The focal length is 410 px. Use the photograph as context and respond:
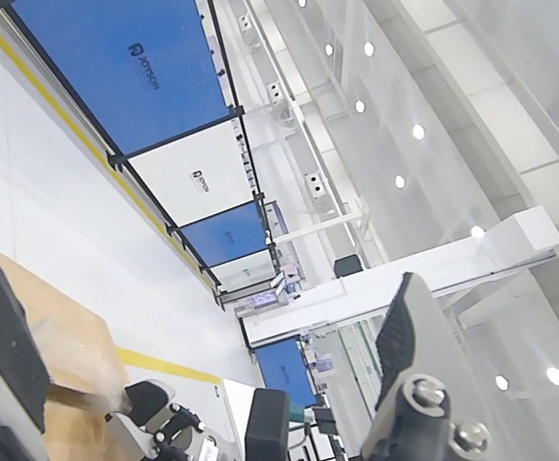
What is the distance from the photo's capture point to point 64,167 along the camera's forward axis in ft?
7.45

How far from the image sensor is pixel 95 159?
2878 mm

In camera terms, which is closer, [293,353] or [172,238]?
[172,238]

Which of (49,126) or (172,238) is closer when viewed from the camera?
(49,126)

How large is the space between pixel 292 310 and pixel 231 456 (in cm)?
791.2

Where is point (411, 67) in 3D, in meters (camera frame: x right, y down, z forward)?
(2.943, -3.705, 10.058)

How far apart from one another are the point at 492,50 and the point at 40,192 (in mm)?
9759

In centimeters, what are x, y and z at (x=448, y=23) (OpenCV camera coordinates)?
(350.9, -436.0, 938.3)

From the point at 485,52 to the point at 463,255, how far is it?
4.27m

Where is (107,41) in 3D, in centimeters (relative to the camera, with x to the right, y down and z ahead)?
(-102.1, -115.1, 233.3)

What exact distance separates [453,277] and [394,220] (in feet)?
7.42

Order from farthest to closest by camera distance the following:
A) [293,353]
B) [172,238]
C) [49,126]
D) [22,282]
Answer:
[293,353], [172,238], [49,126], [22,282]

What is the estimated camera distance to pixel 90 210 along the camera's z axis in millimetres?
2453

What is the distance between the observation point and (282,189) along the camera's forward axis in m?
10.06

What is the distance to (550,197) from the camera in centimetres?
813.2

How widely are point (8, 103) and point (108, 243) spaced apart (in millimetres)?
1085

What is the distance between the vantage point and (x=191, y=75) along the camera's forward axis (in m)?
2.80

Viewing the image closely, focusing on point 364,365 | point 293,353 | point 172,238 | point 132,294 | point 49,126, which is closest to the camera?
point 49,126

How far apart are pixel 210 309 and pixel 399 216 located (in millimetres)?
6117

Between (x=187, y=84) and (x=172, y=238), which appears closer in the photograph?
(x=187, y=84)

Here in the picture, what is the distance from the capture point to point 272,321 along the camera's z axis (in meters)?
8.09

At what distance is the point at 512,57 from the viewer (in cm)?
901.2

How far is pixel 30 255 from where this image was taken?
5.213ft
